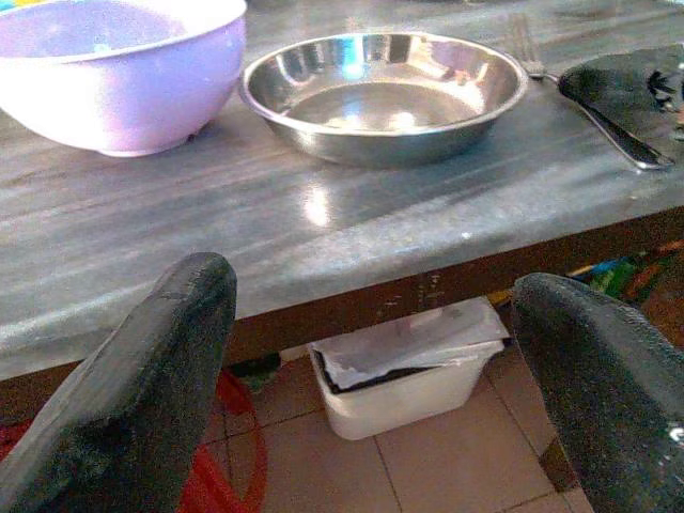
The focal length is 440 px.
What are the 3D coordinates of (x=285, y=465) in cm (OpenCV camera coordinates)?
(-10.7, 39.1, 80.6)

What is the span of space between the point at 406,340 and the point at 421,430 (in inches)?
10.77

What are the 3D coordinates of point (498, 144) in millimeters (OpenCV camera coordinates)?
(85, -61, 237)

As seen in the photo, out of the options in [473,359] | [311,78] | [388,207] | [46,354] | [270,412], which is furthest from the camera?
[270,412]

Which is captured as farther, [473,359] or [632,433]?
[473,359]

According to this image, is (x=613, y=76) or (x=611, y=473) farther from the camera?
(x=613, y=76)

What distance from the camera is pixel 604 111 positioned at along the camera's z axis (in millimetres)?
257

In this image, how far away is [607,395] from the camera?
6.7 centimetres

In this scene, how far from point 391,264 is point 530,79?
20.6 centimetres

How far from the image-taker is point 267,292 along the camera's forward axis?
172 mm

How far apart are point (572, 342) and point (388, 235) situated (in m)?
0.115

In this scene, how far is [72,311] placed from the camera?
0.528ft

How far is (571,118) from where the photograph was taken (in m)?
0.256

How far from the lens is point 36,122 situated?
0.212 meters

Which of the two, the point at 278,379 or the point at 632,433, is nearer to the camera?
the point at 632,433

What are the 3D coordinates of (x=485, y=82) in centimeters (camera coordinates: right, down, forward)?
(8.7, -10.6, 26.4)

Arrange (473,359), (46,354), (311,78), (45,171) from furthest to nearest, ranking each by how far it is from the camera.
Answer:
(473,359), (311,78), (45,171), (46,354)

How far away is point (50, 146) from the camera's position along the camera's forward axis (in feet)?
0.834

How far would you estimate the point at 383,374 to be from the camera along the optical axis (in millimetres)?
657

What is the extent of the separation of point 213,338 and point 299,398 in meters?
0.865

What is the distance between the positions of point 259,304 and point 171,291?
0.096 m

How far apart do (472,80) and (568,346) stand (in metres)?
0.232

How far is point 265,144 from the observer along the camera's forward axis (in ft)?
0.811
